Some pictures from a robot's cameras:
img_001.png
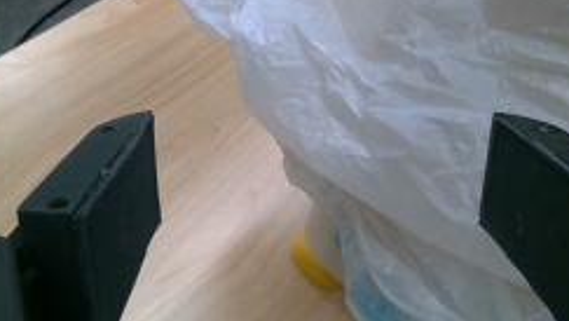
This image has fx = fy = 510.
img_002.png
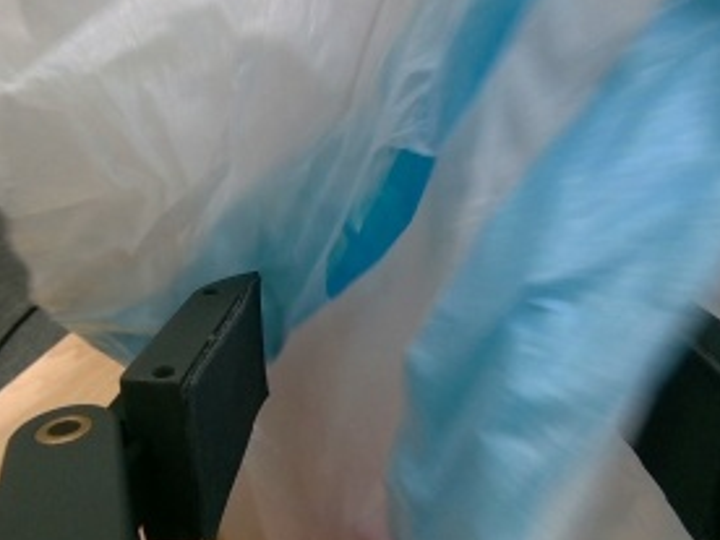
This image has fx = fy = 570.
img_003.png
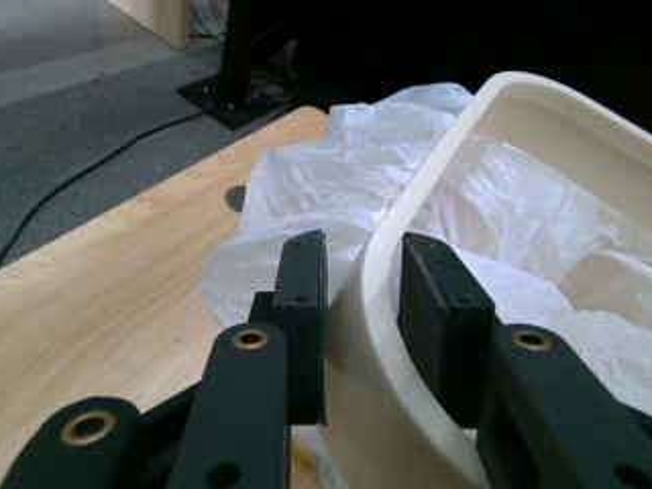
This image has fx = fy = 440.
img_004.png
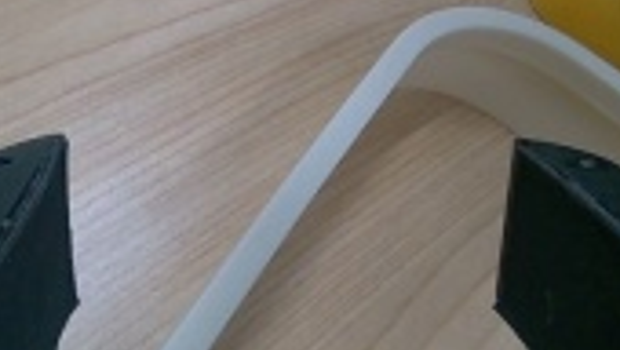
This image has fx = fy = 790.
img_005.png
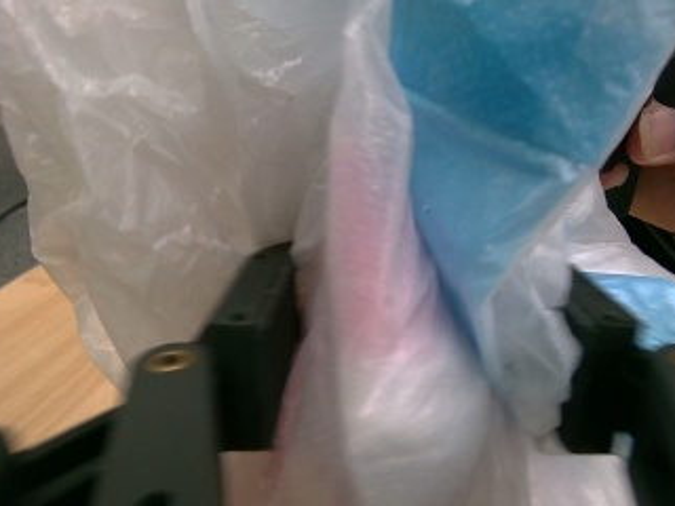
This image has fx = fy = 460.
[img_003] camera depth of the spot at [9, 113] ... 143.3 centimetres
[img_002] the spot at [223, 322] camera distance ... 8.7 centimetres
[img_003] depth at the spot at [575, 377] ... 6.2 centimetres
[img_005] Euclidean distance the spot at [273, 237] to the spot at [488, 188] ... 4.9 centimetres
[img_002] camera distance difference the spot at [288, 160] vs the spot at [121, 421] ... 3.0 centimetres
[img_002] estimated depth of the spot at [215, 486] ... 7.9 centimetres
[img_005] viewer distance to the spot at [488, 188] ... 7.0 centimetres
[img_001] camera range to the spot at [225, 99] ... 44.4 centimetres
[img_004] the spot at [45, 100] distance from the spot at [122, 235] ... 3.6 centimetres
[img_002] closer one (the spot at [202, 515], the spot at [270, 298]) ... the spot at [202, 515]
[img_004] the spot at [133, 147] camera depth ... 17.1 centimetres
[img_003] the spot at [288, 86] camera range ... 185.1 centimetres
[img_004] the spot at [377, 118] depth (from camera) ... 20.4 centimetres
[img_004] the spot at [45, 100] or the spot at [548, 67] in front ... the spot at [45, 100]
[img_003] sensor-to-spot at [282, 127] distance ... 67.7 centimetres
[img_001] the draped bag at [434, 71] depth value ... 11.3 centimetres
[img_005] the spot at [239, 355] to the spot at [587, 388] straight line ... 5.6 centimetres
